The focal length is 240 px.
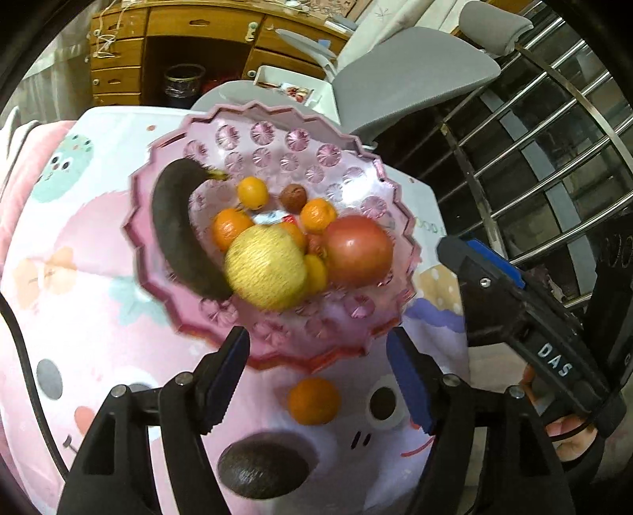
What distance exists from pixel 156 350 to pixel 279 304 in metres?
0.123

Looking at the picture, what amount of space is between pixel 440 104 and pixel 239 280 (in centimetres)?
80.1

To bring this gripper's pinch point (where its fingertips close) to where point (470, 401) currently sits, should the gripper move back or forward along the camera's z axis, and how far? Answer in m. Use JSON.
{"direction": "back", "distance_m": 0.071}

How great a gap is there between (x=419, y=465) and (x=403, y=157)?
839 millimetres

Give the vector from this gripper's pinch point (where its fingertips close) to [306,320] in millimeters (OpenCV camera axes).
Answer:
(-7, 8, 68)

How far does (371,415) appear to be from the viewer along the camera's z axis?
9.04 inches

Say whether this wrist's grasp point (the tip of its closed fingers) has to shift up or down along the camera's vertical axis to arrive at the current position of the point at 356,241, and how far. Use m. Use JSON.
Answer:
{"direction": "up", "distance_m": 0.056}

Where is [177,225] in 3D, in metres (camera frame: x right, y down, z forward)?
(-0.092, -0.029, 0.142)

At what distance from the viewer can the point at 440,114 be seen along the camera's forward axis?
56.5 cm

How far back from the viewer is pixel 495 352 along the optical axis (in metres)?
0.282

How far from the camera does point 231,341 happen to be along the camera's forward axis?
0.317ft

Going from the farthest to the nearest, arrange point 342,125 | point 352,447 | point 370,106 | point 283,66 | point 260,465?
1. point 283,66
2. point 342,125
3. point 370,106
4. point 352,447
5. point 260,465

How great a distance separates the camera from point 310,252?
23.8 centimetres

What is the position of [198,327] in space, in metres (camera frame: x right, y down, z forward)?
(-0.072, 0.036, 0.134)

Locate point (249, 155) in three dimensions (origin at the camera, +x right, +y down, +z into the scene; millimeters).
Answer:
(-75, -129, 249)

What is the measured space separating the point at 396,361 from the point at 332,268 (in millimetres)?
113

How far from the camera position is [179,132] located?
17.7 cm

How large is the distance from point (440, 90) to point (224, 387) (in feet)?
1.640

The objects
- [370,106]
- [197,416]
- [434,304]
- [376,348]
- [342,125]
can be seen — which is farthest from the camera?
[342,125]

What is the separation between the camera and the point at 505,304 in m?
0.089

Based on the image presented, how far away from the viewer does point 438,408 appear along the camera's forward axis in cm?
6.3

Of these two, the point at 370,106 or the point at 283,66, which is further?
the point at 283,66

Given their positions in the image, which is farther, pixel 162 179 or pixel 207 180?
pixel 207 180

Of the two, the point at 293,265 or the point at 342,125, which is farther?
the point at 342,125

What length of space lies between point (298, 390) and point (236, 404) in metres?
0.058

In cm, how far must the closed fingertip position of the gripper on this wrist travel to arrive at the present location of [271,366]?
4.1

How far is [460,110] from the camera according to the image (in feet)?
1.636
